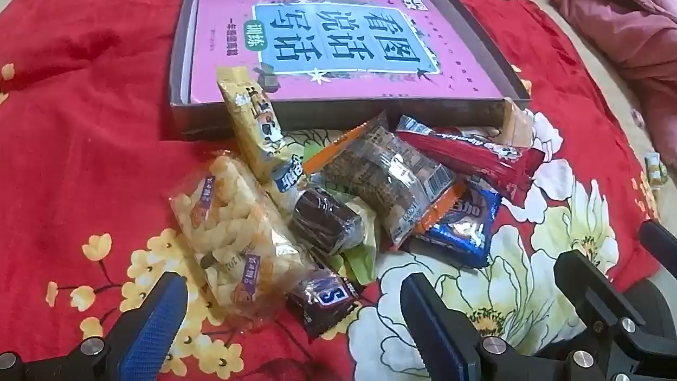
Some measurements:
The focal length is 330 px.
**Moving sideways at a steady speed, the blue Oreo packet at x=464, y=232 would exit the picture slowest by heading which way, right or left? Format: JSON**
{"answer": "left"}

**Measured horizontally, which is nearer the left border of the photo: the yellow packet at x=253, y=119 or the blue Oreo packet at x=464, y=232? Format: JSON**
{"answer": "the yellow packet"}

